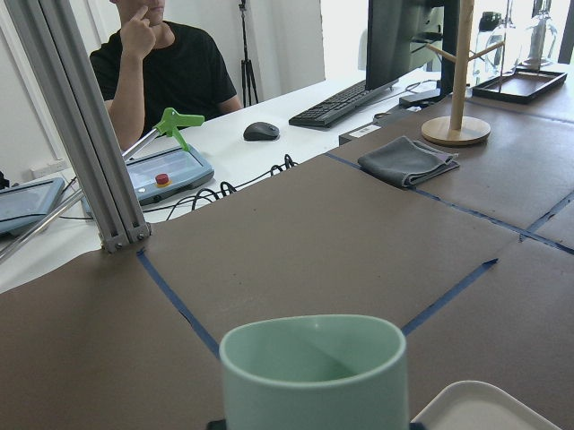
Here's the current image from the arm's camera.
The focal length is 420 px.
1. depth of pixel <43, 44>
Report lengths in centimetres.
46.1 centimetres.
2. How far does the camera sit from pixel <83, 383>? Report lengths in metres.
0.415 metres.
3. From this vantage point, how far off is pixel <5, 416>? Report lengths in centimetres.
39.3 centimetres.
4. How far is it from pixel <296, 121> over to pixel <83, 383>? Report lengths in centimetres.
99.5 centimetres.
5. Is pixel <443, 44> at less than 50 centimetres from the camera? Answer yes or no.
No.
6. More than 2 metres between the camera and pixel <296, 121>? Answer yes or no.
No.
